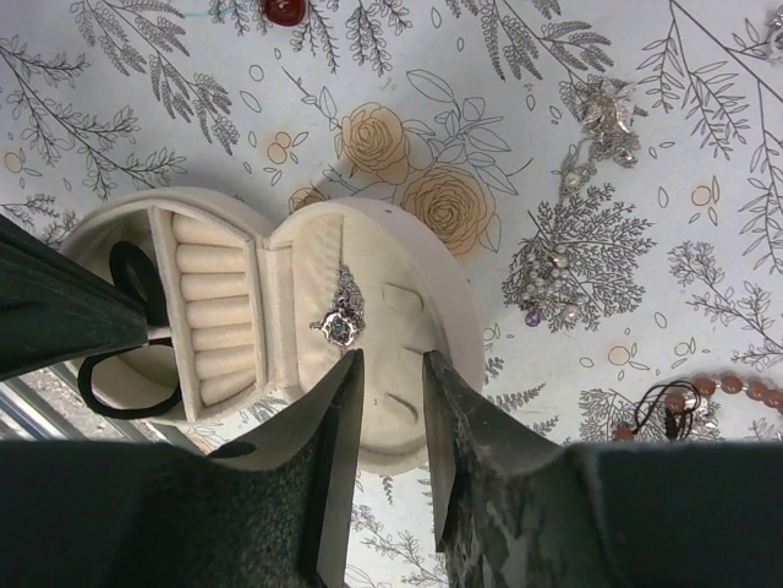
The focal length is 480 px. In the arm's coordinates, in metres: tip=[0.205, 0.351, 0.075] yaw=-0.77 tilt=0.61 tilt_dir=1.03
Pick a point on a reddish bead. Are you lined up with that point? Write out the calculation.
Reddish bead: pixel (729, 382)
Spot straight below the gripper: (399, 344)
Gap right in the picture ≈ 0.133 m
Gap up in the picture ≈ -0.031 m
Picture right, in the arm's axes = (cos(yaw), sin(yaw)) = (cos(-0.77), sin(-0.77)) = (0.718, -0.696)
Picture up, in the arm's axes = (-sin(yaw), cos(yaw)) = (0.696, 0.718)
Move = gap right · picture right + gap up · picture up = 0.133 · (0.718, -0.696) + (-0.031) · (0.696, 0.718) = (0.074, -0.115) m
New position = tip + move = (0.205, 0.351) + (0.074, -0.115) = (0.279, 0.236) m
Distance to move = √(0.074² + (-0.115)²) = 0.137 m
Lined up (within 0.02 m)? 0.137 ≥ 0.02, so no
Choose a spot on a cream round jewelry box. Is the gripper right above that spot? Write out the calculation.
Cream round jewelry box: pixel (248, 287)
Spot straight below the gripper: (399, 344)
Gap right in the picture ≈ -0.066 m
Gap up in the picture ≈ 0.010 m
Picture right, in the arm's axes = (cos(yaw), sin(yaw)) = (cos(-0.77), sin(-0.77)) = (0.718, -0.696)
Picture up, in the arm's axes = (-sin(yaw), cos(yaw)) = (0.696, 0.718)
Move = gap right · picture right + gap up · picture up = -0.066 · (0.718, -0.696) + 0.010 · (0.696, 0.718) = (-0.040, 0.053) m
New position = tip + move = (0.205, 0.351) + (-0.040, 0.053) = (0.165, 0.404) m
Distance to move = √((-0.040)² + 0.053²) = 0.066 m
Lined up (within 0.02 m)? 0.066 ≥ 0.02, so no
